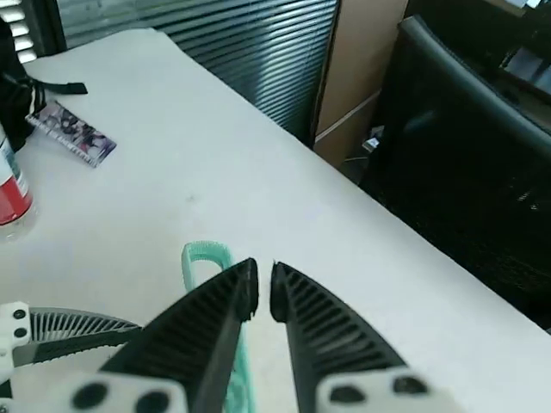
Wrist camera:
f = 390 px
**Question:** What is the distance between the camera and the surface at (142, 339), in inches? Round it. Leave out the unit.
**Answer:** 4

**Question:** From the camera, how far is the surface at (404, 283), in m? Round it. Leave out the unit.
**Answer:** 0.49

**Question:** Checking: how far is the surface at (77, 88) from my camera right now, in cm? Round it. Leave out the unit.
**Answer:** 55

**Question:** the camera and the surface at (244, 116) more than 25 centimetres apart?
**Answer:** yes

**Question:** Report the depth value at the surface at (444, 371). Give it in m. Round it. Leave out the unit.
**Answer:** 0.43

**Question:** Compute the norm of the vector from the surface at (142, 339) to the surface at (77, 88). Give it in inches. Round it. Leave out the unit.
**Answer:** 22

